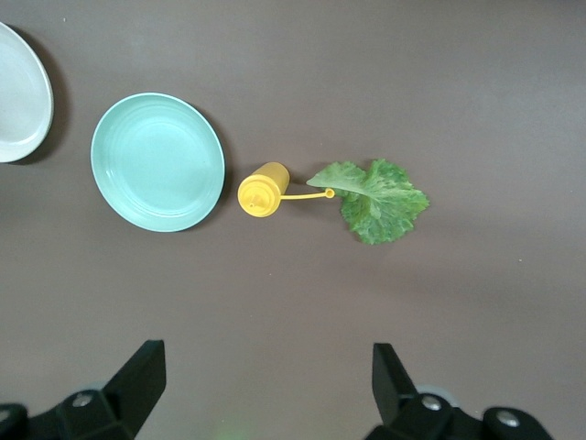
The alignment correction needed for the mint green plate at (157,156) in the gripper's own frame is 18.9 cm left and 11.4 cm up.
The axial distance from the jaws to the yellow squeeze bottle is 22.4 cm.
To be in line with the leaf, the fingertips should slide 13.6 cm right.
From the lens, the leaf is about 50.2 cm away.
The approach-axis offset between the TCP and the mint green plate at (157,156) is 37.8 cm.
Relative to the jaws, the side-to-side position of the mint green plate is 18.9 cm left.
